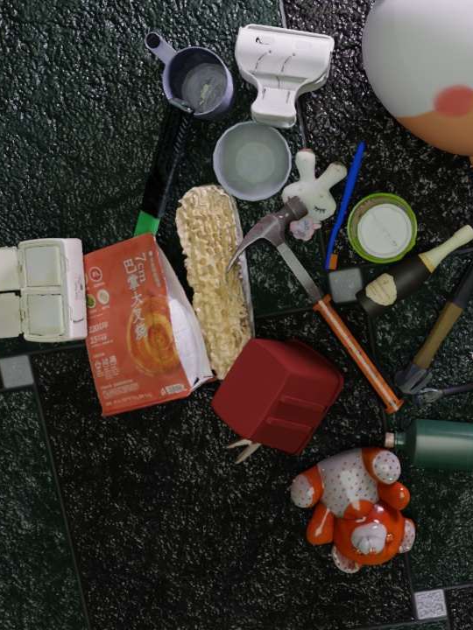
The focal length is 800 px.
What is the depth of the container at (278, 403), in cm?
112.3
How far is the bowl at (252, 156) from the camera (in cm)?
110.1
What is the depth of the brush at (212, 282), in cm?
111.9
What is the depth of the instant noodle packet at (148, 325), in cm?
109.2
